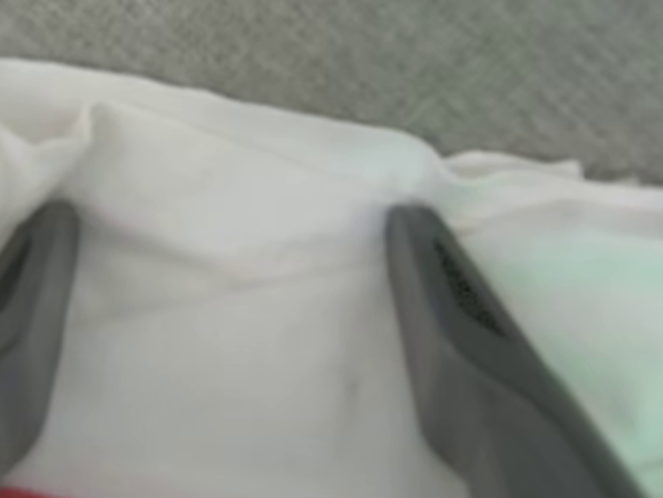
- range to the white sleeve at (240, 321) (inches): 4.1
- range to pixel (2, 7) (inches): 3.3
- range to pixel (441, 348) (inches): 3.4
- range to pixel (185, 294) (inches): 4.0
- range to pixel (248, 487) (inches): 4.3
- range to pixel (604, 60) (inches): 3.9
